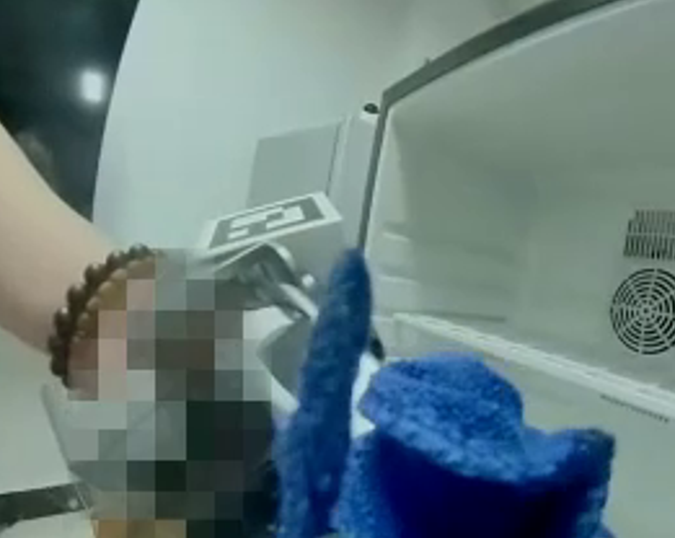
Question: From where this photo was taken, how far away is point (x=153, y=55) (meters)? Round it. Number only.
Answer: 1.5

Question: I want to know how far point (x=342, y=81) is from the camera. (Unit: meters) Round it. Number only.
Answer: 1.9

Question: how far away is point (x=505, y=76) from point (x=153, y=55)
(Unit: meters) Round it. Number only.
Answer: 1.7

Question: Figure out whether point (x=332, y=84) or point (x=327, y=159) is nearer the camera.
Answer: point (x=327, y=159)

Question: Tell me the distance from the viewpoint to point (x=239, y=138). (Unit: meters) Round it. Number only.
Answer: 1.7

